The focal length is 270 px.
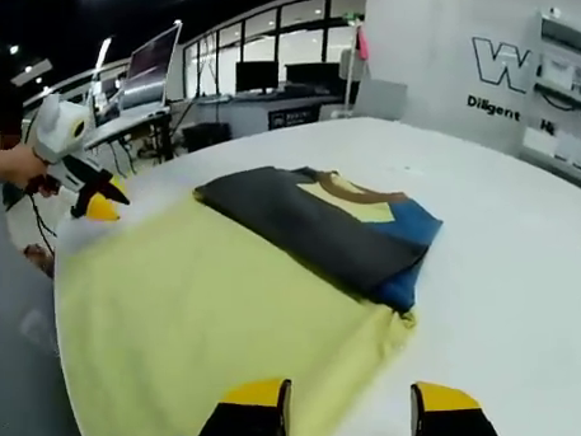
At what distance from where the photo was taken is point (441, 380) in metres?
0.128

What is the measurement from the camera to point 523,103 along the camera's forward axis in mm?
1565

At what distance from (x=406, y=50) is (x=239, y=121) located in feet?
5.583

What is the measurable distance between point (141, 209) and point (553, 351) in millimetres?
547

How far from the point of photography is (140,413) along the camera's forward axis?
120 mm

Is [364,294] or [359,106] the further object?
[359,106]

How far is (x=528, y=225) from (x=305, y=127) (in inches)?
28.22

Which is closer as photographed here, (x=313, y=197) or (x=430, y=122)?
(x=313, y=197)

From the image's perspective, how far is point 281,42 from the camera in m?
3.813

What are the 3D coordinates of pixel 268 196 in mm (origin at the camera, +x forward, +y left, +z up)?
(357, 29, 29)

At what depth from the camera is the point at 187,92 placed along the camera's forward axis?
582.1cm

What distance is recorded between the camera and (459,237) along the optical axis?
27.2 centimetres

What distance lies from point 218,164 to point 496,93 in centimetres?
252.4

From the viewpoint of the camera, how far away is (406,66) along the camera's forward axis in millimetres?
2110

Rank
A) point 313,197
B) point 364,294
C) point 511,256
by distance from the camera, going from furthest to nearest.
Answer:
1. point 313,197
2. point 511,256
3. point 364,294

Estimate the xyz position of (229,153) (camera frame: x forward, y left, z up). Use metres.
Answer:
(0.623, 0.149, 0.157)

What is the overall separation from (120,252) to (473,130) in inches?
106.77

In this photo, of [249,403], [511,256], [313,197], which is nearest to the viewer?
[249,403]

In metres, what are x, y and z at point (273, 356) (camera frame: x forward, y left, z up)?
(0.161, 0.014, -0.090)

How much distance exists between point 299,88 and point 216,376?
2.628m

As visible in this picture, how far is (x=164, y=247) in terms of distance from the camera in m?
0.285

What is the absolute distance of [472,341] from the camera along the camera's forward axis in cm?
14.9

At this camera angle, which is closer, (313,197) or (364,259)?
(364,259)
